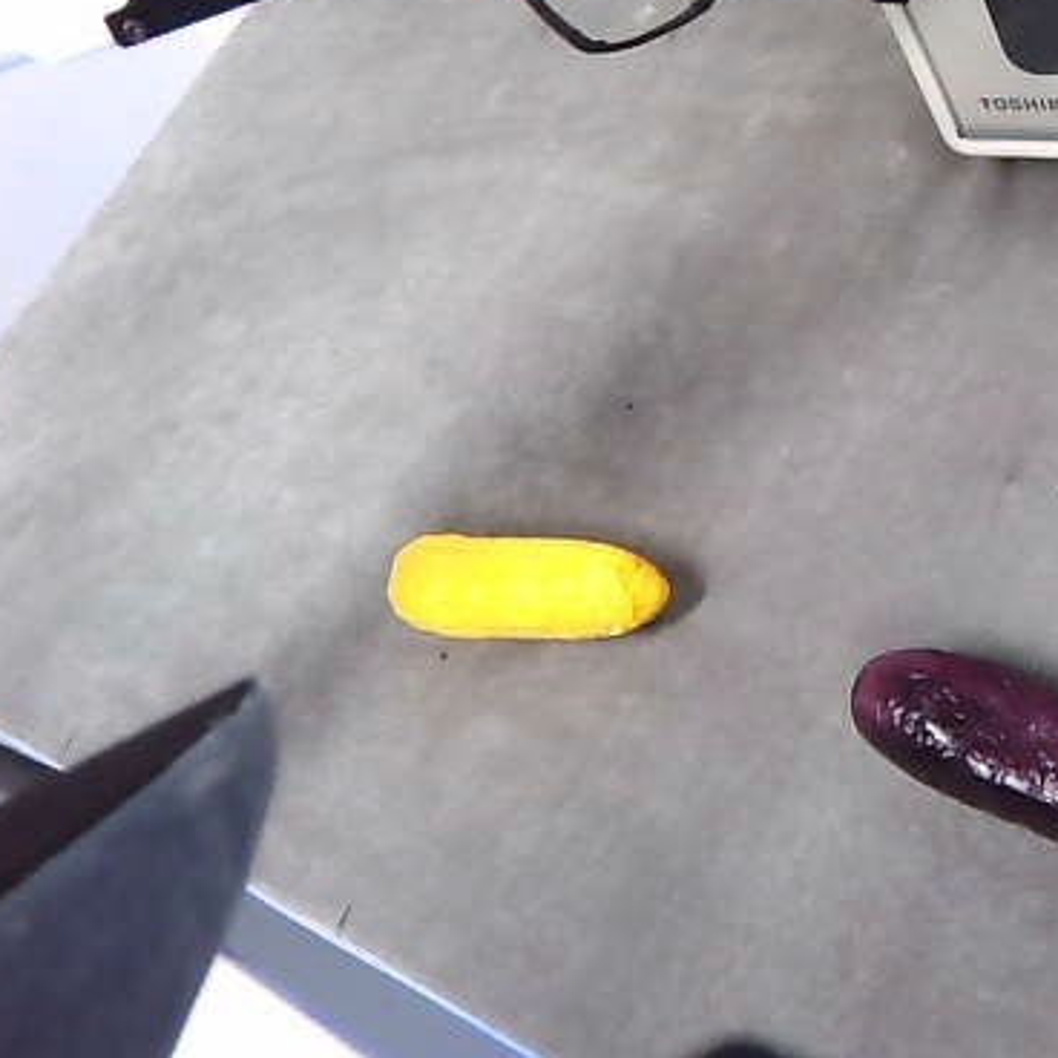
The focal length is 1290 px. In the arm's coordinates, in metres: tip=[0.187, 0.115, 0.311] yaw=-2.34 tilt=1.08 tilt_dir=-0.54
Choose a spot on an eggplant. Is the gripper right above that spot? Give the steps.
Eggplant: at (1016, 760)
Going straight down, the gripper lands: below the picture
Error right in the picture ~ -0.013 m
Error up in the picture ~ 0.110 m
Picture right, in the arm's axes = (cos(yaw), sin(yaw)) = (cos(-2.34), sin(-2.34)) = (-0.696, -0.718)
Picture up, in the arm's axes = (-sin(yaw), cos(yaw)) = (0.718, -0.696)
Move = error right * picture right + error up * picture up = -0.013 * (-0.696, -0.718) + 0.110 * (0.718, -0.696) = (0.088, -0.067) m
Goal = tip + move = (0.187, 0.115) + (0.088, -0.067) = (0.275, 0.048) m
Length of the move = sqrt(0.088**2 + (-0.067)**2) = 0.111 m
Lined up (within 0.02 m)? 0.111 >= 0.02, so no
